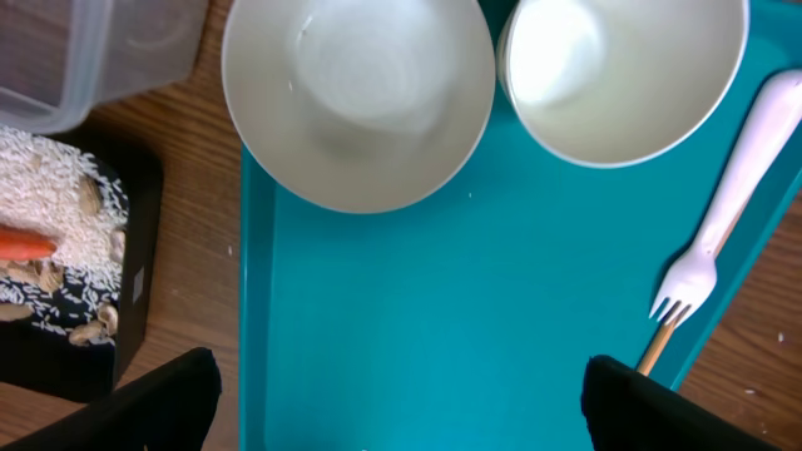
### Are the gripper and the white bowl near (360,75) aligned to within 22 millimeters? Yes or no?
No.

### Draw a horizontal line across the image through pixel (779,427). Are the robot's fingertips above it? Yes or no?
Yes.

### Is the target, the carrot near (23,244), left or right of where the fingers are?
Left.

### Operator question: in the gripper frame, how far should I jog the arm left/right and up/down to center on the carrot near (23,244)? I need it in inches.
9.0 inches left; 1.8 inches down.

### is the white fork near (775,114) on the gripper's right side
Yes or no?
Yes.

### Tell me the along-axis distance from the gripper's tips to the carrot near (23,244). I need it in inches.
About 5.6 inches.

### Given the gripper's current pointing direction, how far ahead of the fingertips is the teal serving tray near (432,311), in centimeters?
About 15.3 centimeters.

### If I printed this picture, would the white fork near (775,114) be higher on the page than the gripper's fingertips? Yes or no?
Yes.

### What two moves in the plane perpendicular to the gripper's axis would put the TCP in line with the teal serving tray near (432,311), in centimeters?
2.1 centimeters right; 10.1 centimeters down.

